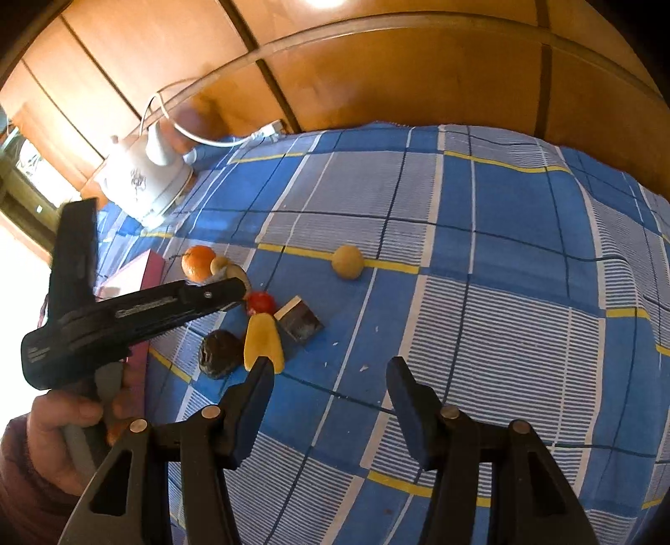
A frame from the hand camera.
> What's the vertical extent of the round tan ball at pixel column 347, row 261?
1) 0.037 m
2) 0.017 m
2
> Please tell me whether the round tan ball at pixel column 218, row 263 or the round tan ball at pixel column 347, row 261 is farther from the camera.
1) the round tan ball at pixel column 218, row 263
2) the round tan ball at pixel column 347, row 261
1
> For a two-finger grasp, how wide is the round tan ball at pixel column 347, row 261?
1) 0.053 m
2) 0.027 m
2
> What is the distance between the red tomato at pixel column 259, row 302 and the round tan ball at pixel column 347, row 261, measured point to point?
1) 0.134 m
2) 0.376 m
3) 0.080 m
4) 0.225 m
3
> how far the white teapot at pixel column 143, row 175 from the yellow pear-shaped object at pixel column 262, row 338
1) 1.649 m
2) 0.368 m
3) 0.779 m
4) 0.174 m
2
